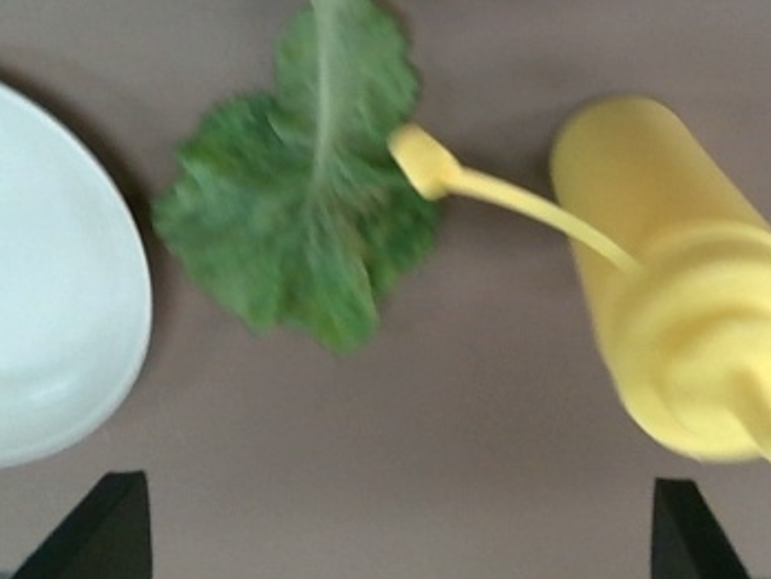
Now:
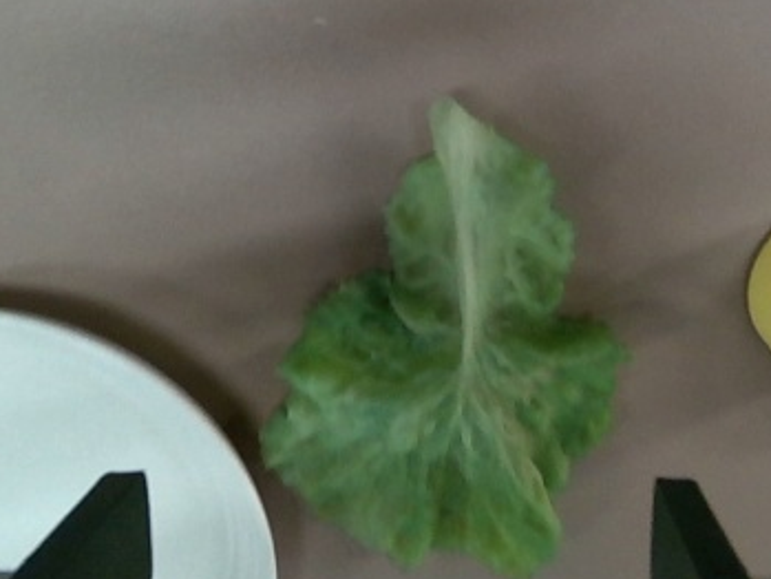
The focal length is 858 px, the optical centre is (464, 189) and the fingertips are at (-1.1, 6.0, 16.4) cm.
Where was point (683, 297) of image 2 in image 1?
[502, 153]
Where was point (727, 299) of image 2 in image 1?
[535, 160]
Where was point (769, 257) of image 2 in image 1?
[567, 129]
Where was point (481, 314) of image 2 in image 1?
[332, 132]
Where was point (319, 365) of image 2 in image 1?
[204, 154]
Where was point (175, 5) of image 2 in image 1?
out of view
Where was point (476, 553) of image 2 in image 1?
[312, 332]
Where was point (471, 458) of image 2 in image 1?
[315, 250]
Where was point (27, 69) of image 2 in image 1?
out of view
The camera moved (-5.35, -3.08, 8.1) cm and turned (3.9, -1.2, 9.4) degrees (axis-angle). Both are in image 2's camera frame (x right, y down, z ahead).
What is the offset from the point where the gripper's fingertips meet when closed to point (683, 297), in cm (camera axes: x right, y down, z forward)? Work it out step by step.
Match in image 1: (502, 153)
Lens distortion: small
Corrected for the turn = (502, 153) rotated by (-3.9, 1.2, -9.4) degrees = (518, 204)
Parallax in x = 518 - 683 = -165 px
Pixels from centre = 518 - 464 = 54 px
Depth = (focal length × move right - pixels from centre × move ahead) / parallax = (858 × (-5.35) - 54 × 8.1) / (-165) = (-4590.3 - 437.4) / (-165) = -5027.7 / (-165) = 30.5 cm
Right of the camera = (x - centre x) × depth / focal length = (683 - 464) × 30.5 / 858 = 7.8 cm
Down from the camera = (y - centre y) × depth / focal length = (297 - 189) × 30.5 / 858 = 3.8 cm
Offset = (right, down, depth) - fingertips = (7.8, 3.8, 30.5) - (-1.1, 6.0, 16.4) = (8.9, -2.2, 14.1) cm
Would the fingertips close on that exact spot? no
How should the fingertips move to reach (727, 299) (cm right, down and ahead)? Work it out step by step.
Match in image 1: (535, 160)
Lens distortion: small
Corrected for the turn = (535, 160) rotated by (-3.9, 1.2, -9.4) degrees = (552, 205)
Parallax in x = 552 - 727 = -175 px
Pixels from centre = 552 - 464 = 88 px
Depth = (focal length × move right - pixels from centre × move ahead) / parallax = (858 × (-5.35) - 88 × 8.1) / (-175) = (-4590.3 - 712.8) / (-175) = -5303.1 / (-175) = 30.3 cm
Right of the camera = (x - centre x) × depth / focal length = (727 - 464) × 30.3 / 858 = 9.3 cm
Down from the camera = (y - centre y) × depth / focal length = (299 - 189) × 30.3 / 858 = 3.9 cm
Offset = (right, down, depth) - fingertips = (9.3, 3.9, 30.3) - (-1.1, 6.0, 16.4) = (10.4, -2.1, 13.9) cm
Would the fingertips close on that exact spot? no
